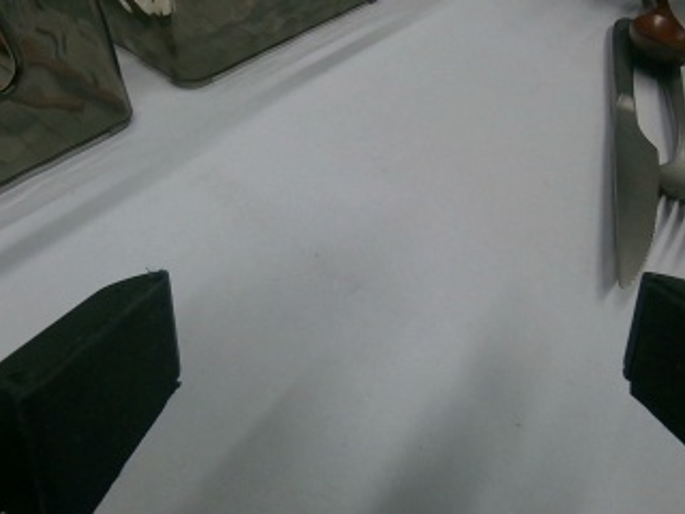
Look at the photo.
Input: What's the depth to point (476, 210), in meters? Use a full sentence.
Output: Point (476, 210) lies at roughly 0.180 meters from the camera.
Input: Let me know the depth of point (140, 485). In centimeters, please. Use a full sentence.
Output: Point (140, 485) appears at a camera distance of 11.4 centimeters.
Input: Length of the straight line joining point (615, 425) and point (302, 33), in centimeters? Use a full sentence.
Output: The vector from point (615, 425) to point (302, 33) has a length of 22.4 centimeters.
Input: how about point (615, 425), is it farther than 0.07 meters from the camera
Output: yes
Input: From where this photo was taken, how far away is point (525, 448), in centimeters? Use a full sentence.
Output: Point (525, 448) lies at roughly 12.6 centimeters from the camera.
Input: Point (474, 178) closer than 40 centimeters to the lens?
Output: yes
